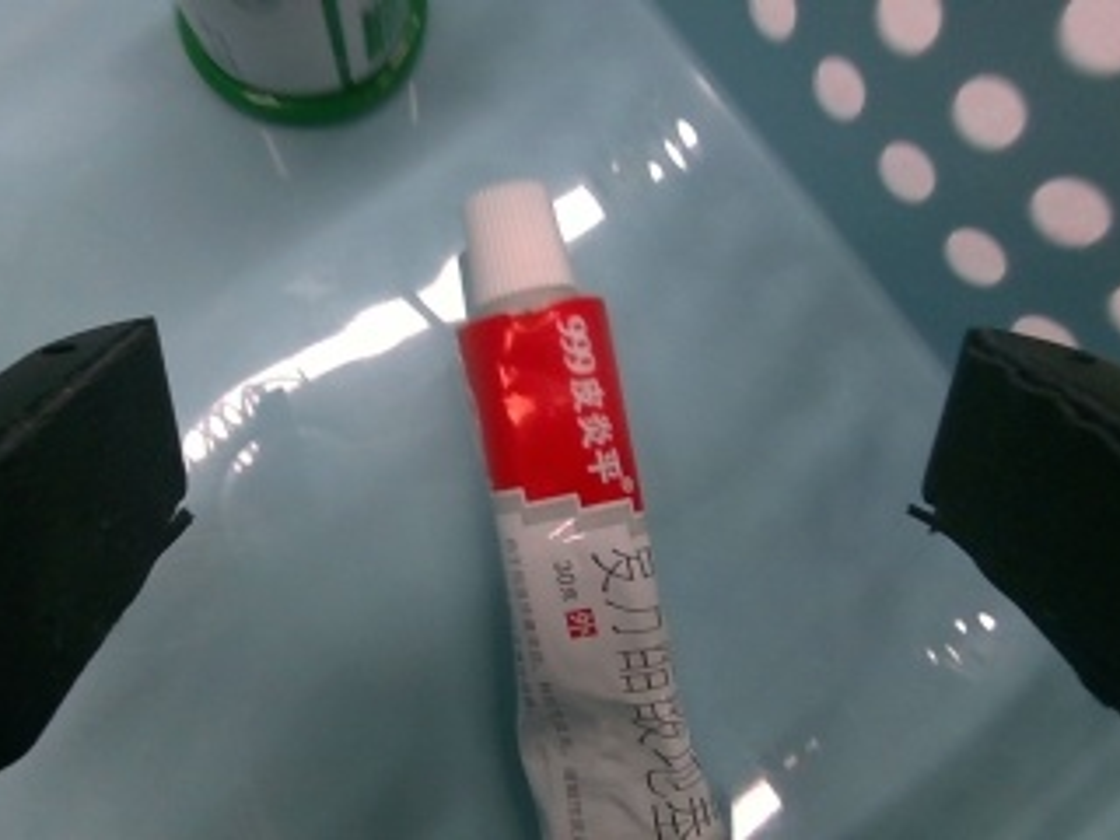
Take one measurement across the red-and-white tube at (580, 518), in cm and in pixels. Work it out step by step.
True size ~ 2.0 cm
Opposite edges: (497, 537), (640, 505)
Apparent size = sqrt((640 - 497)**2 + (537 - 505)**2) = 147 px
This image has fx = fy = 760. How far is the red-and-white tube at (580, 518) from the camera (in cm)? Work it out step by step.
Distance = focal length * true size / apparent size = 760 * 2.0 / 147 = 10.3 cm
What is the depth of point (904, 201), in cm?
10.8
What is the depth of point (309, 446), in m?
0.12
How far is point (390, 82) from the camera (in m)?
0.12
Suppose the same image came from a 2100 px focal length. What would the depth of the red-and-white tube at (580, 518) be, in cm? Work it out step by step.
Distance = focal length * true size / apparent size = 2100 * 2.0 / 147 = 28.6 cm
